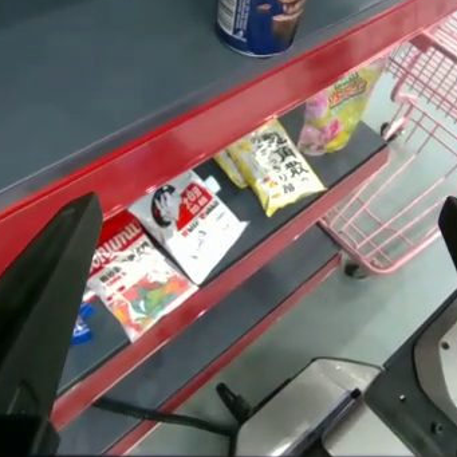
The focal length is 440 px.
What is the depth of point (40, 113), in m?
0.283
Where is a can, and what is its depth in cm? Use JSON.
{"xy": [260, 6], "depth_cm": 31.3}
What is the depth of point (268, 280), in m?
1.158
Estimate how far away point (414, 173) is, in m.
1.557
